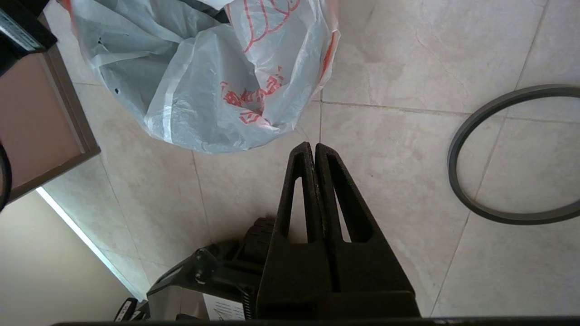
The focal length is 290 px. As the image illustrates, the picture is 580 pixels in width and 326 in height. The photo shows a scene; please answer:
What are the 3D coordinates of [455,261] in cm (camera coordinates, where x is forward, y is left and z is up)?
(63.1, -35.5, -21.4)

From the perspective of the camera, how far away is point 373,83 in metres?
0.500

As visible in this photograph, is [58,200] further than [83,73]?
Yes

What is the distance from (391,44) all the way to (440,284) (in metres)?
0.550

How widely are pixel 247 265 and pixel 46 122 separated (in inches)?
22.57

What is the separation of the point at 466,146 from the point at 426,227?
7.82 inches

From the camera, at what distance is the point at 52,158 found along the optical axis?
70.0cm

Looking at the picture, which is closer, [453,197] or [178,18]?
[178,18]

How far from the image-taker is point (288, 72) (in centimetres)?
26.0

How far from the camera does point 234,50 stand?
32.6 centimetres

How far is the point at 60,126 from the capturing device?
0.707 meters

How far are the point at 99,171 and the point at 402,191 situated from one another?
820 millimetres

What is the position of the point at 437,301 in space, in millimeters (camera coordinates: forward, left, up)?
(705, -355, -337)

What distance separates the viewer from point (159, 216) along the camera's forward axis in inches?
34.16

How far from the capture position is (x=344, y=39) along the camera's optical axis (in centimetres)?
48.0

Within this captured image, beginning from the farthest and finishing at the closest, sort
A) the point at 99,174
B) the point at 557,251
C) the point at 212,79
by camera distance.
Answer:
1. the point at 99,174
2. the point at 557,251
3. the point at 212,79

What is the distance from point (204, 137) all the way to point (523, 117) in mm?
481

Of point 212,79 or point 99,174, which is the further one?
point 99,174

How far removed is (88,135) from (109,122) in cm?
8.8

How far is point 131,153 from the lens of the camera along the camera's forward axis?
30.24 inches

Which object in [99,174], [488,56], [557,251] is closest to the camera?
[488,56]

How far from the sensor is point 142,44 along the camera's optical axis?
346mm

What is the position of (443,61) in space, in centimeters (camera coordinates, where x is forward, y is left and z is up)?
(45.3, -23.5, 15.6)
